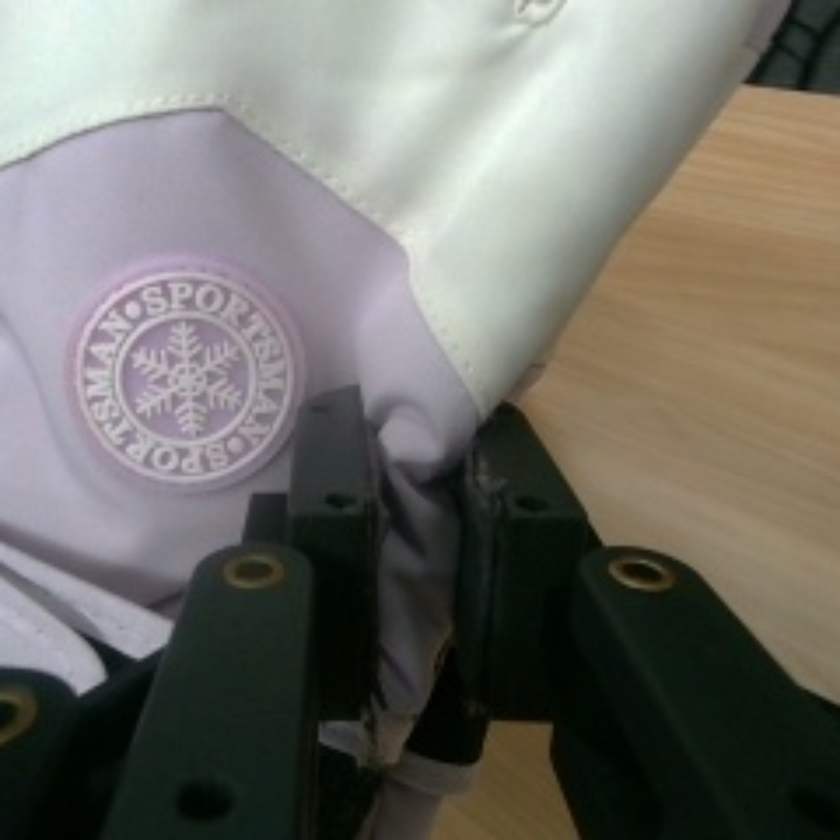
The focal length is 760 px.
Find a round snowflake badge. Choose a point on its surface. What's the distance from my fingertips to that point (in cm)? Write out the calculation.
Where the fingertips would meet: at (387, 463), depth ≈ 11.2 cm
Round snowflake badge: at (187, 379), depth ≈ 8.7 cm
Forward = object depth − fingertip depth = 8.7 − 11.2 = -2.5 cm
Right of the fingertips ≈ -2.5 cm
Down from the fingertips ≈ -1.1 cm
Distance = √(forward² + right² + down²) = √((-2.5)² + (-2.5)² + (-1.1)²) = 3.7 cm
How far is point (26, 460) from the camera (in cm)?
9.3
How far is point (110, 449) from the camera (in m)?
0.09
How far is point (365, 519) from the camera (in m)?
0.07
